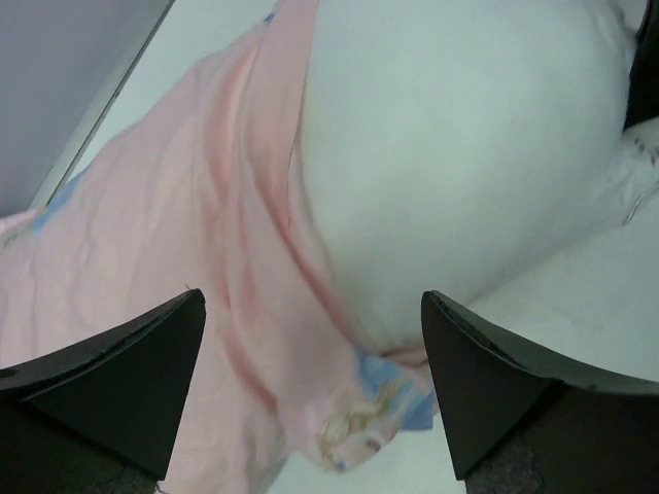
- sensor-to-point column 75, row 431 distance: 7.3 centimeters
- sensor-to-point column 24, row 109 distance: 43.6 centimeters
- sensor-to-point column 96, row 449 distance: 7.9 centimeters
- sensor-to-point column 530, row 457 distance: 7.0 centimeters
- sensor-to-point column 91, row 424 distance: 7.8 centimeters
